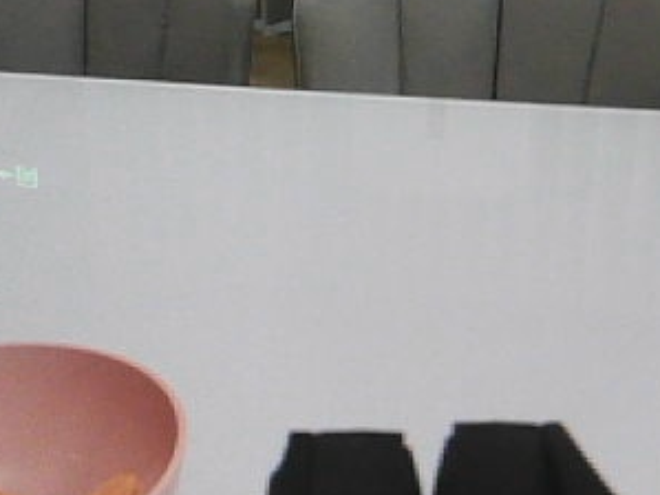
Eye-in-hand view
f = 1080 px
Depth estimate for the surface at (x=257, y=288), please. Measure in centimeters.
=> 58.2 cm
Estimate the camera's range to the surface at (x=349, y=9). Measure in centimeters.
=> 120.3 cm
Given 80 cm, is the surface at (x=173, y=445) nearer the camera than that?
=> Yes
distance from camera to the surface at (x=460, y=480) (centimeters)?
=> 9.7 cm
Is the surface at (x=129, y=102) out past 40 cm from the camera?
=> Yes
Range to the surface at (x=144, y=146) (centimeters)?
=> 78.5 cm
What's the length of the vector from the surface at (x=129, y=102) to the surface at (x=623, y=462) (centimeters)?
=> 56.0 cm
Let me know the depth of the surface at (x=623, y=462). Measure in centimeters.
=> 44.0 cm
